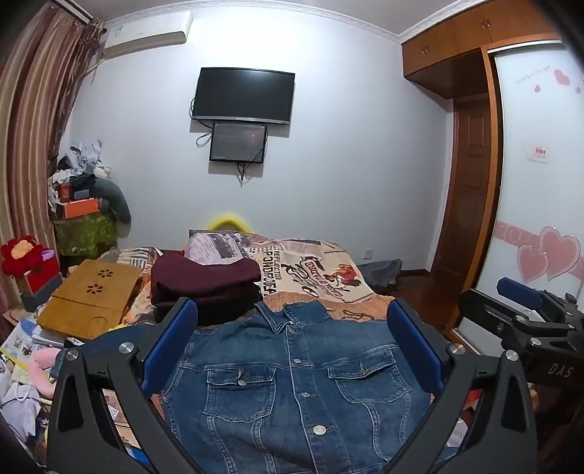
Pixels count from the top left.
(1) How far apart, point to point, are pixel x=129, y=216 and pixel x=170, y=296? In metres, please.
Solution: approximately 1.491 metres
(2) Find a blue denim jacket. Give the pixel, then the depth in metres.
Solution: x=298, y=385, 0.331 metres
(3) From where this photo was taken, how far away is pixel x=340, y=248? In metres, please.
Solution: approximately 1.163 metres
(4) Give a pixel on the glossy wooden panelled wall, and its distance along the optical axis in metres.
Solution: not in this picture
